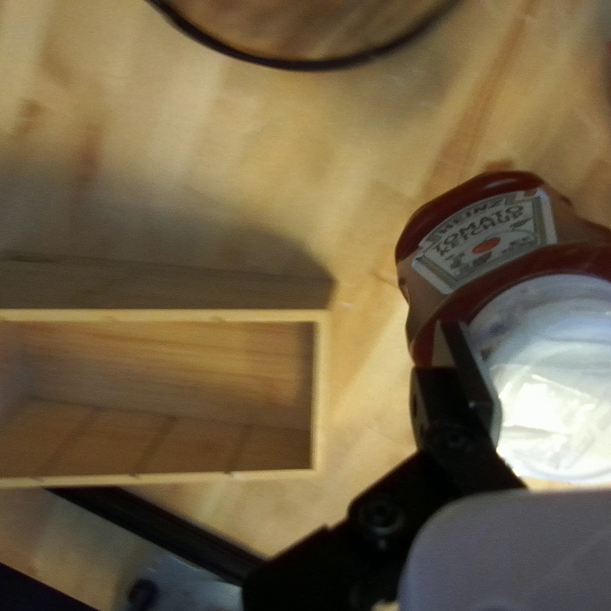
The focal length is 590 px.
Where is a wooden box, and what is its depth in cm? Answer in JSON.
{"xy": [95, 372], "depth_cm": 46.0}
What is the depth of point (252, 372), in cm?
44.2
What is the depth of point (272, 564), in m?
0.098
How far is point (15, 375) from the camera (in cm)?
45.7
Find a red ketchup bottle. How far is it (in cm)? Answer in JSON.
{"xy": [513, 268], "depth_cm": 16.7}
